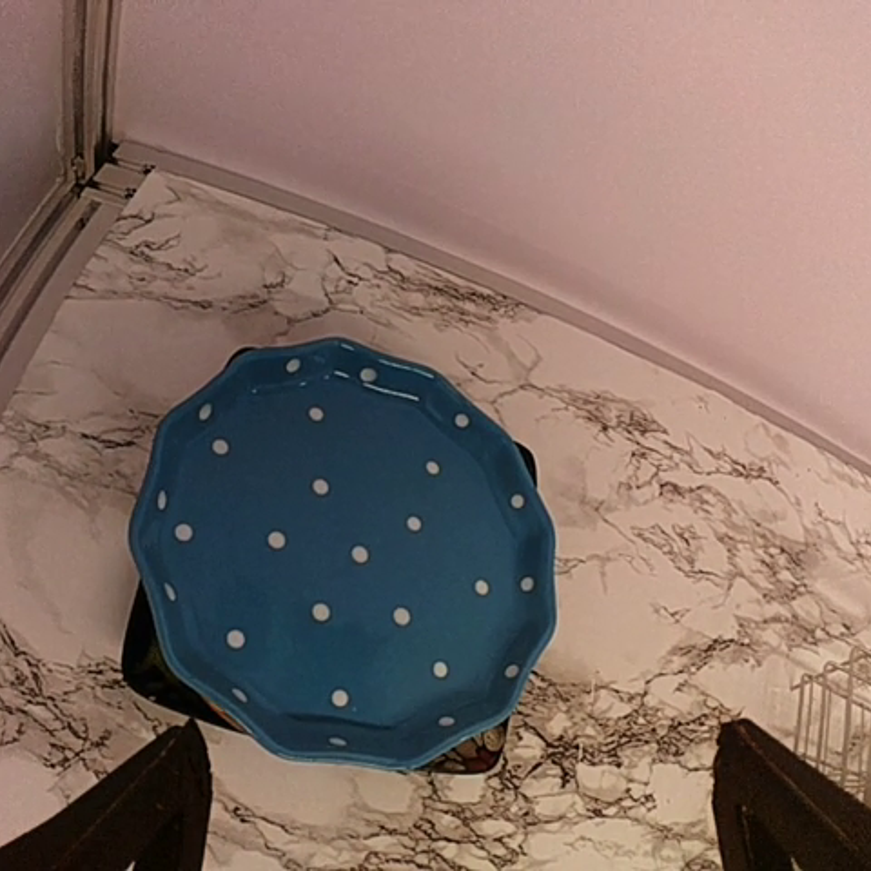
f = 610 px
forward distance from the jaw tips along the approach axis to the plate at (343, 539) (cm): 16.4
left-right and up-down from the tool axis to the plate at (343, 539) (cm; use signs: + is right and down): (-5.1, 5.9)
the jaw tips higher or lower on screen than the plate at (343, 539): lower
